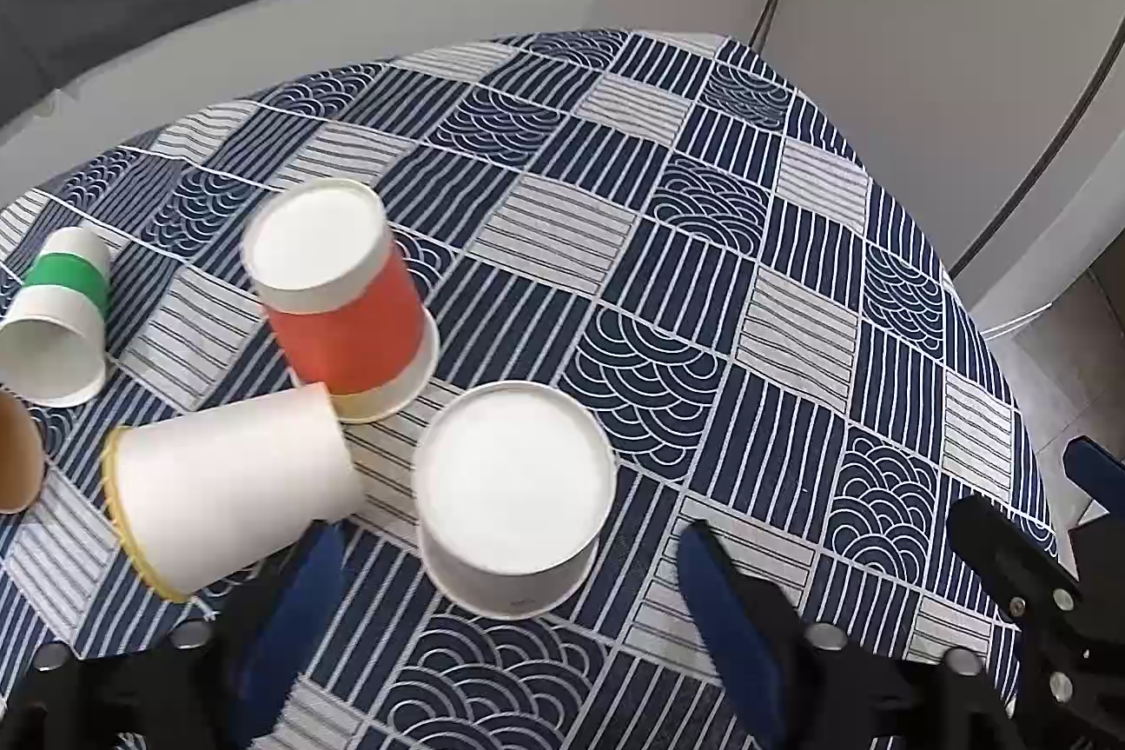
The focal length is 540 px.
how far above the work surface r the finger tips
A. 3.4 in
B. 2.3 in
A
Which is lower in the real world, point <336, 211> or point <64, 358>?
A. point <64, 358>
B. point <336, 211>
A
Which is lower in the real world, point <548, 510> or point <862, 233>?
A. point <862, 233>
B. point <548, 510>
A
